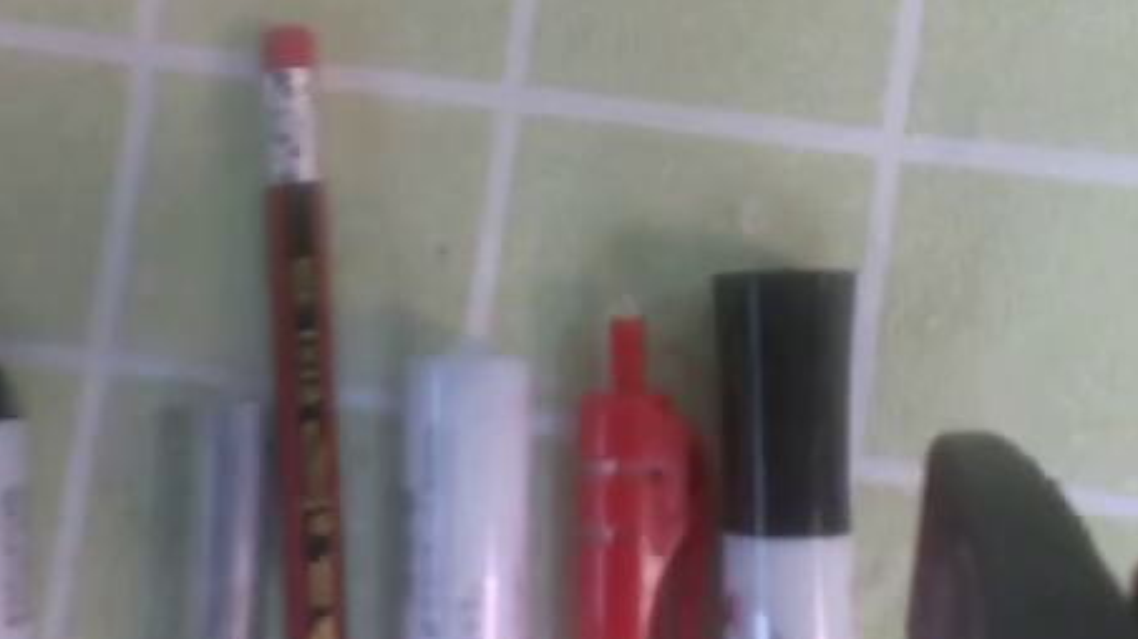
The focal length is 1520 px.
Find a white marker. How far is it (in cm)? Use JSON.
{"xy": [784, 320], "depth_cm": 17.5}
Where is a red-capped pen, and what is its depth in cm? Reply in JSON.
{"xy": [645, 461], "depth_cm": 18.0}
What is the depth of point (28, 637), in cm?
18.6
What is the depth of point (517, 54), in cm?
19.5
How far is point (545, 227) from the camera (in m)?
0.193
